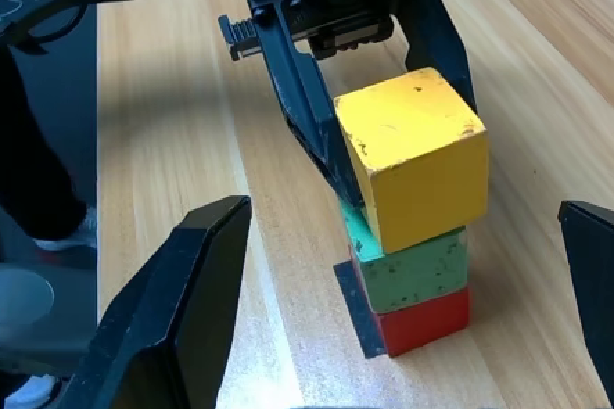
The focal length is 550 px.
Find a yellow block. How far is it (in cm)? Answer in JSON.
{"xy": [423, 183], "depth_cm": 17.1}
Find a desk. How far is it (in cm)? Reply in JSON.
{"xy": [548, 94], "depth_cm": 33.0}
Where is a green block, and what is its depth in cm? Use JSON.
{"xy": [408, 269], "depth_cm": 19.9}
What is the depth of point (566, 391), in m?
0.219
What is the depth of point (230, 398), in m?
0.240
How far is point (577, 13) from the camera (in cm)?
37.7
